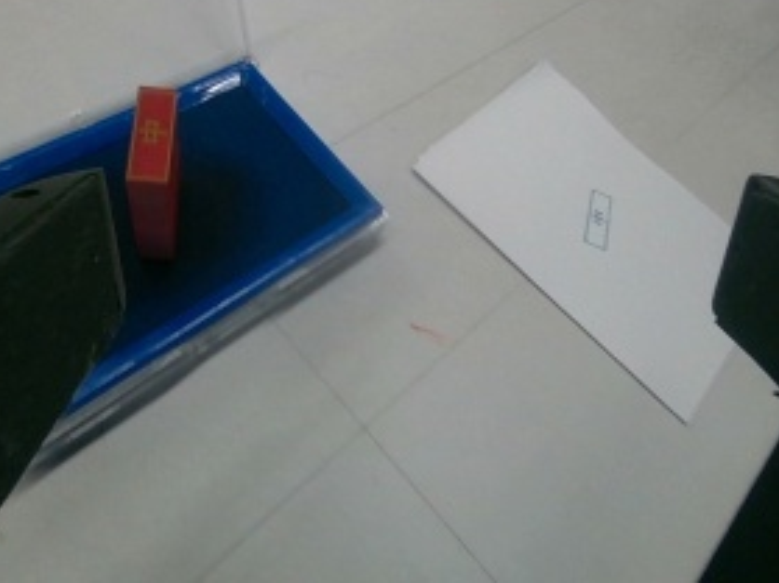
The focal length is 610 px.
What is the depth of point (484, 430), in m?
0.201
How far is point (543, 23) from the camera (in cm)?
32.0
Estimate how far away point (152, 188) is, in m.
0.159
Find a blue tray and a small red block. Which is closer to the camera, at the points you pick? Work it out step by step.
Blue tray: at (266, 213), depth: about 20.6 cm
Small red block: at (154, 168), depth: about 15.7 cm
Depths: 15.7 < 20.6
Closer: small red block
